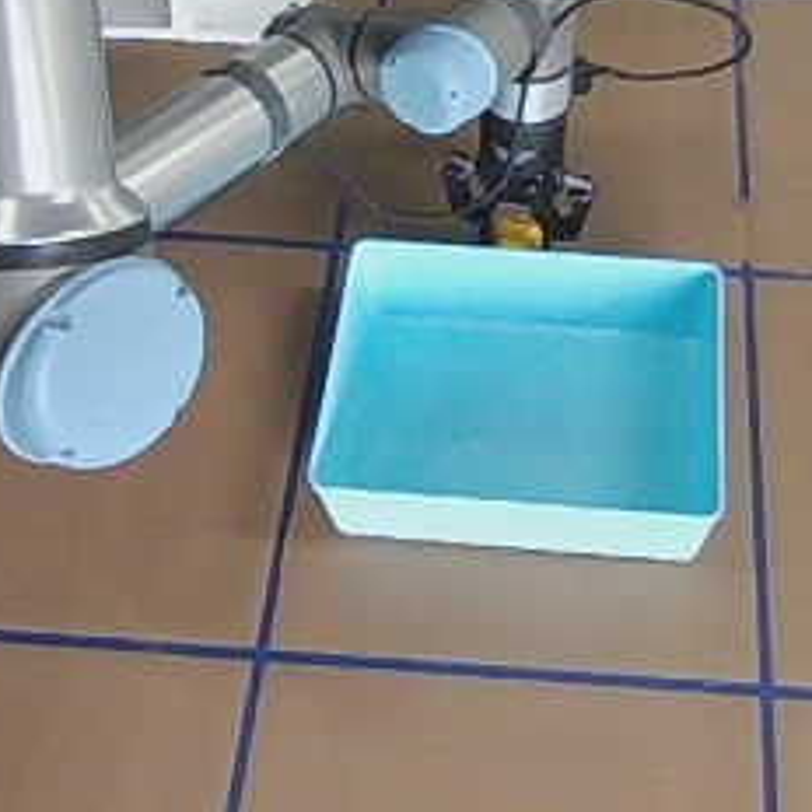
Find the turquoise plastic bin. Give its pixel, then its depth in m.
(540, 400), 1.149 m
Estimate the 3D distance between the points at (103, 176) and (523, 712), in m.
0.550
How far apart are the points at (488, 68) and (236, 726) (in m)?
0.534
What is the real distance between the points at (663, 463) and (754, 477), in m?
0.080
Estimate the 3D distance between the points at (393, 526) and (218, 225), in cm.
38.0
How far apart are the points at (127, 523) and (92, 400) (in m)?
0.457
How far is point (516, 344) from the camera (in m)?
1.185
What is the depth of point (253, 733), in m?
0.986
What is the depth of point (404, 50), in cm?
92.7
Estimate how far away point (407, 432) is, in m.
1.132
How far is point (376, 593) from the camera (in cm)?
105.4
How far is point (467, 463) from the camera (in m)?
1.113
